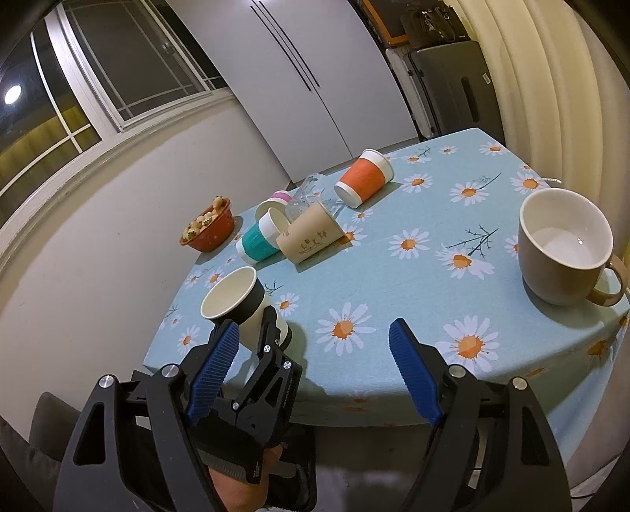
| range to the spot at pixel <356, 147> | 153.1 cm |
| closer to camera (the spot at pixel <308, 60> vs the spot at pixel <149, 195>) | the spot at pixel <149, 195> |
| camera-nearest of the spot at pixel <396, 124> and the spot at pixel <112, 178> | the spot at pixel <112, 178> |
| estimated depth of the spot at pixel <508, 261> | 19.0 cm |
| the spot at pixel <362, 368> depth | 20.7 cm |
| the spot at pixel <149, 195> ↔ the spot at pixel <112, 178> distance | 18.3 cm |
